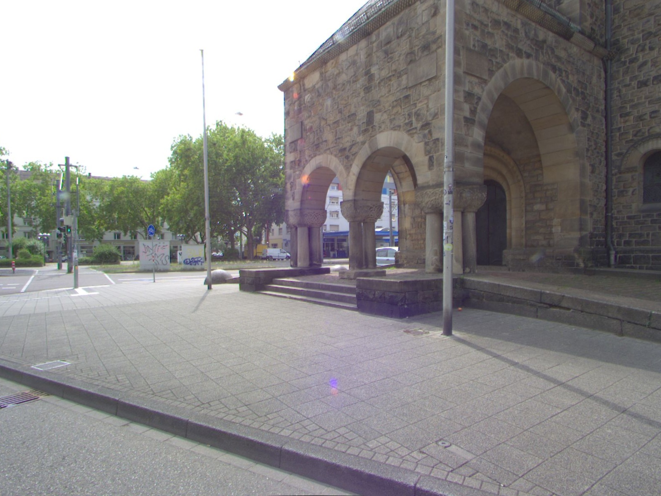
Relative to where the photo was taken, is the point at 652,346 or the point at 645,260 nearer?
the point at 652,346

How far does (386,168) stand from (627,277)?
6.67 m

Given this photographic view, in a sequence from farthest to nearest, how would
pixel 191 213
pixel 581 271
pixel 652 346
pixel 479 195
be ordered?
1. pixel 191 213
2. pixel 581 271
3. pixel 479 195
4. pixel 652 346

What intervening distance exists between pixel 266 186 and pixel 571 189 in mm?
56143

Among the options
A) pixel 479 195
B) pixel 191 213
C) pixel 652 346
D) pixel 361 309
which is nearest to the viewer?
pixel 652 346

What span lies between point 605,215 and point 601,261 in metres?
1.38

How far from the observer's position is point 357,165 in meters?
10.9

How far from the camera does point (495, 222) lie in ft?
48.1

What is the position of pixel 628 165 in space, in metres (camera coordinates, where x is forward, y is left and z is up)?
(12.09, -8.59, 2.27)

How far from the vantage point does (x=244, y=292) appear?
12.3 m

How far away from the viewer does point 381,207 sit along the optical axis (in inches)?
453

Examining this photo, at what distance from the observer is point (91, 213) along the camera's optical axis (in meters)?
71.8

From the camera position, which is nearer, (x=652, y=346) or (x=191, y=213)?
(x=652, y=346)

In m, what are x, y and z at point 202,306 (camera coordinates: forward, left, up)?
(9.77, 3.14, -1.36)

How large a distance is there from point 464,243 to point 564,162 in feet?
17.2

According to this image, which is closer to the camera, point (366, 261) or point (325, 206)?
point (366, 261)

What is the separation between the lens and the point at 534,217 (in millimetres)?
12579

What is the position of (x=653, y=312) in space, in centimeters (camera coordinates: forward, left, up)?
(550, -424, -82)

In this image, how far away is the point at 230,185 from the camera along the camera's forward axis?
182ft

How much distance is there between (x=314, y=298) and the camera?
9984 mm

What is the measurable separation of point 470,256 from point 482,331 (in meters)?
2.82

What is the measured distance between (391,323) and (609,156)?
9.76 meters

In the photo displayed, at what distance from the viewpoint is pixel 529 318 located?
7.13 m
